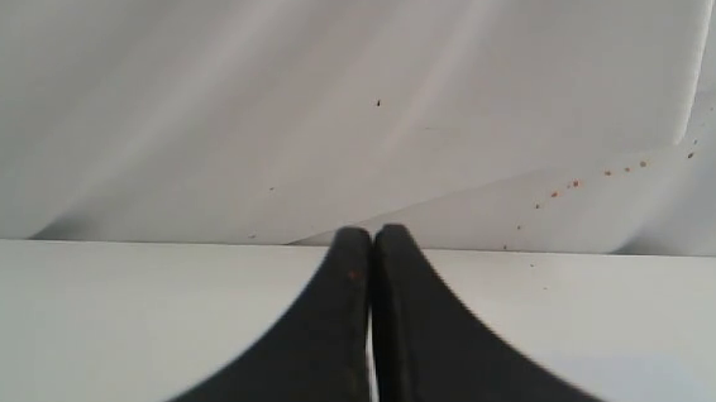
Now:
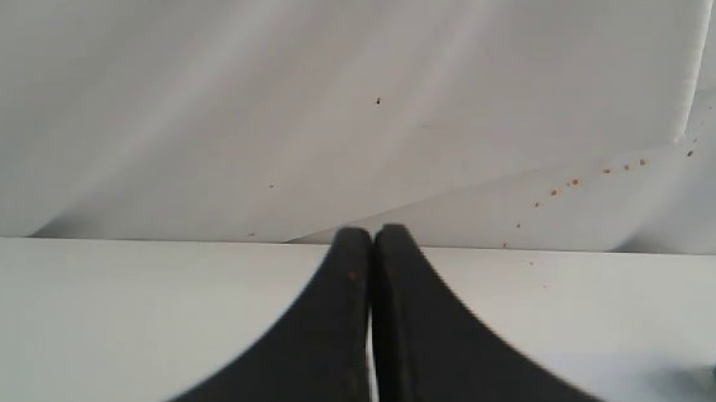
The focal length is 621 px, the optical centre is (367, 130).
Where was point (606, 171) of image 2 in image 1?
[607, 173]
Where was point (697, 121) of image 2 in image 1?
[698, 123]
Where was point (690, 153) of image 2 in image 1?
[690, 155]
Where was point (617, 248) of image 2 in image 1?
[618, 250]
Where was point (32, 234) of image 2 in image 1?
[32, 236]
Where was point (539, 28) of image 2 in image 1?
[539, 30]
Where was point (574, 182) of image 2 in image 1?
[575, 184]
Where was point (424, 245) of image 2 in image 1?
[425, 247]
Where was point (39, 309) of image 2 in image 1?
[40, 311]
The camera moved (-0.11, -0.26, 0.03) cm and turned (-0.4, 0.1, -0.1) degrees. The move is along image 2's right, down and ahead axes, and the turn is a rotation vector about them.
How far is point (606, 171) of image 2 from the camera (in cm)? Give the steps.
Match in image 1: (607, 173)
Lens distortion: small
Without the rotation = (607, 173) rotated by (0.4, -0.1, 0.1) degrees = (606, 169)
Parallax in y = 169 - 171 = -2 px, too small to triangulate
Depth ≈ 80.9 cm
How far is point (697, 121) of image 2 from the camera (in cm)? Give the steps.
Match in image 1: (698, 123)
Lens distortion: small
Without the rotation = (698, 123) rotated by (0.4, -0.1, 0.1) degrees = (697, 119)
Parallax in y = 119 - 121 = -2 px, too small to triangulate
Depth ≈ 80.3 cm
